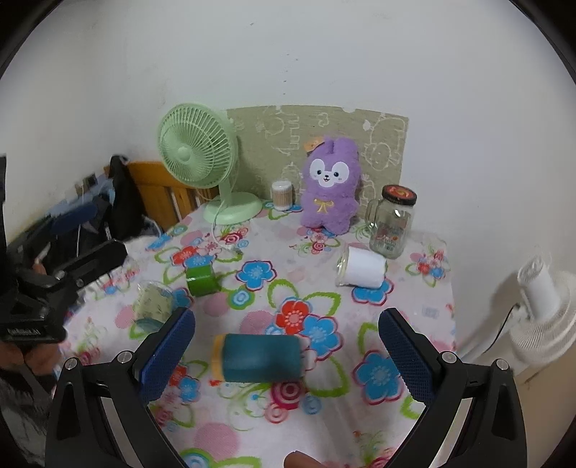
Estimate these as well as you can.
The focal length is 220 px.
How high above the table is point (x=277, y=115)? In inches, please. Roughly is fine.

Relative to the table, the height of point (x=277, y=115) is 10 inches.

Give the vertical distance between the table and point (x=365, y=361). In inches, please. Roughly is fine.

Measured up from the table, point (x=365, y=361) is at 0 inches.

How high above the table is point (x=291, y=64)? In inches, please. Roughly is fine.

Point (x=291, y=64) is 16 inches above the table.

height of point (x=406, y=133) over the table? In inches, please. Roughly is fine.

Point (x=406, y=133) is 10 inches above the table.

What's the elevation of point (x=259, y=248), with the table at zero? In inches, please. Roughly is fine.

Point (x=259, y=248) is 0 inches above the table.

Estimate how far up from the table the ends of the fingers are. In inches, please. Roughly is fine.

To bring its tips level with the table, the hand must descend 8 inches.

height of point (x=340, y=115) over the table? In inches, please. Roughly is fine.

Relative to the table, the height of point (x=340, y=115) is 10 inches.

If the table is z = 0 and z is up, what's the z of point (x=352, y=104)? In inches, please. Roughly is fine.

Measured up from the table, point (x=352, y=104) is at 12 inches.

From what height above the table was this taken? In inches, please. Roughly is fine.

The lens's height over the table is 12 inches.

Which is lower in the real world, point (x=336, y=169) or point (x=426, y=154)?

Of point (x=336, y=169) and point (x=426, y=154), point (x=336, y=169) is lower.

